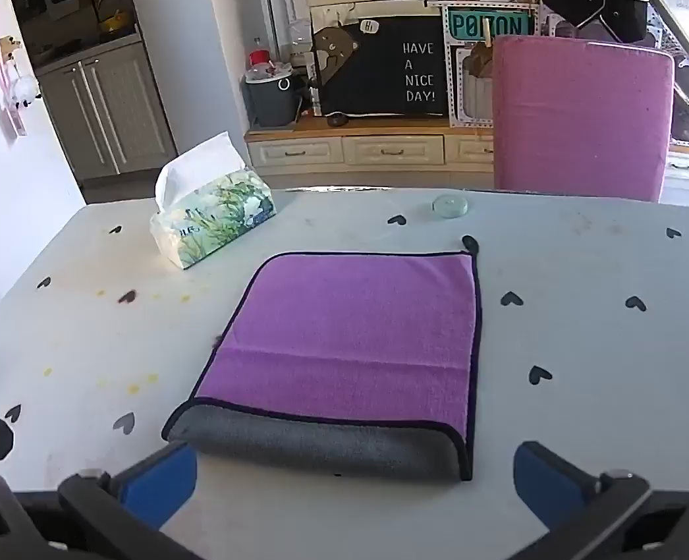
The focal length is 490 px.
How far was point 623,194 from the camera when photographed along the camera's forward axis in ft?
5.96

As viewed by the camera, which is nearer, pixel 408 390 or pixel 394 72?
pixel 408 390

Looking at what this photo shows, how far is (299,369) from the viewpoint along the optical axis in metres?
0.51

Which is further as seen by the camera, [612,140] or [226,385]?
[612,140]

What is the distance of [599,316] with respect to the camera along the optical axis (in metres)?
0.51

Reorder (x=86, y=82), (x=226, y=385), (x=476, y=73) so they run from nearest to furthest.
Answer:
(x=226, y=385), (x=476, y=73), (x=86, y=82)

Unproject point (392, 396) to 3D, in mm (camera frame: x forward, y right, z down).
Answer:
(466, 47, 113)

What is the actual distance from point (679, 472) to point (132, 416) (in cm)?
56.2

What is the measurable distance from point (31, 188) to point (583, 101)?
1919mm

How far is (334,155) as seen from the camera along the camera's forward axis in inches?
91.74

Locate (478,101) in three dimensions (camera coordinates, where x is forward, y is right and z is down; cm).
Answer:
(201.0, 58.2, -79.9)

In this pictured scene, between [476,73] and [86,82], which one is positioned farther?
[86,82]

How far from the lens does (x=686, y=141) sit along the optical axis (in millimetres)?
1843

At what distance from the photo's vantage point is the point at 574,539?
5.9cm

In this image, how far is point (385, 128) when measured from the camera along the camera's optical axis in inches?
87.06

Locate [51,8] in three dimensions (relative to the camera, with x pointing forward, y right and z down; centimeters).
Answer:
(245.9, -194.1, -184.7)

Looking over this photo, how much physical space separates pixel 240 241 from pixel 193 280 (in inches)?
3.88

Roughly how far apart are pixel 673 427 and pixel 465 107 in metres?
1.92

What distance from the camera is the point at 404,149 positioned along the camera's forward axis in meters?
2.24

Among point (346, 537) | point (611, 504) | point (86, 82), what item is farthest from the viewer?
point (86, 82)

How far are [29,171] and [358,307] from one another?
1165mm

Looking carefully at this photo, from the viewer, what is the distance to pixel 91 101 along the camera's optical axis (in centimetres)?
240.2

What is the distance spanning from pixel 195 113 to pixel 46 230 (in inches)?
51.15
